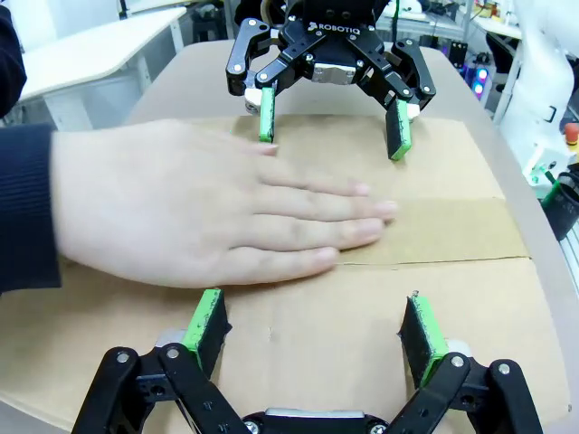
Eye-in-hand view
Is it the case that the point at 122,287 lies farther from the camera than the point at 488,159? nope
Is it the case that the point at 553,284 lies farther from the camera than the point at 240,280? yep
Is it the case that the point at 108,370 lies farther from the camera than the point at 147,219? nope
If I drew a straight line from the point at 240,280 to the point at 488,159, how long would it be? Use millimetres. About 388 millimeters, straight-line.
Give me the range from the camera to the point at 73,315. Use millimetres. The depth is 152 millimeters.
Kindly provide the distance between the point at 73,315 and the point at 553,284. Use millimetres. I get 414 millimeters.
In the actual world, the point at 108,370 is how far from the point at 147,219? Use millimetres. Close to 65 millimeters.
